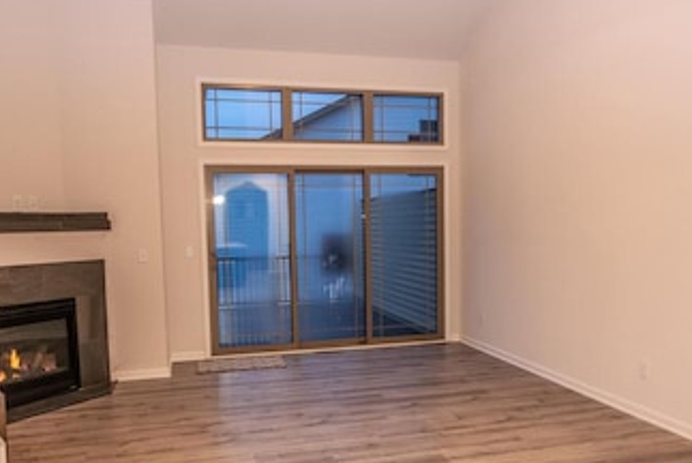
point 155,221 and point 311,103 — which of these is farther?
point 311,103

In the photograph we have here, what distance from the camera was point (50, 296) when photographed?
434 centimetres

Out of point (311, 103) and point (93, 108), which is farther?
point (311, 103)

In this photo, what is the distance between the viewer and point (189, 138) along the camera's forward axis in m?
5.69

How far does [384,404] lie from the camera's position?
4.12 m

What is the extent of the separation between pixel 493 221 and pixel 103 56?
3.98 meters

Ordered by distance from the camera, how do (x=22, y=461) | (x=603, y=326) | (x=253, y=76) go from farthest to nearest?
(x=253, y=76) > (x=603, y=326) > (x=22, y=461)

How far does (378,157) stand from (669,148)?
3211 mm

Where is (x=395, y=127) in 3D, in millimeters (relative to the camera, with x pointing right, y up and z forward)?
(563, 1146, 6322)

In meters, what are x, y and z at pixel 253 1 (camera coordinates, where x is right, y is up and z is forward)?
(-0.84, 2.08, 5.22)

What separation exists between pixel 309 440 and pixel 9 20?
417cm

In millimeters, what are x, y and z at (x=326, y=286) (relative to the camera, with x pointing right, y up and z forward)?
(-216, -647, 6171)

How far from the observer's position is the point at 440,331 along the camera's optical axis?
6428 mm

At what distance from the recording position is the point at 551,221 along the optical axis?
4663 mm

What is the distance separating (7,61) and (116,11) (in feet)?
3.28

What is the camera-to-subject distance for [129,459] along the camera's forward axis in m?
3.20

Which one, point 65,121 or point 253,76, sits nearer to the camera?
point 65,121

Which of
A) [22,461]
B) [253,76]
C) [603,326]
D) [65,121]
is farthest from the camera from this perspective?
[253,76]

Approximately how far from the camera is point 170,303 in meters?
5.64

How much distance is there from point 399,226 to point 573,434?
3378 millimetres

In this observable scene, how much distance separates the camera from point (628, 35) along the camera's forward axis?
383 centimetres

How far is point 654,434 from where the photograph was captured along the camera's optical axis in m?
3.38

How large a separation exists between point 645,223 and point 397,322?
10.7 feet
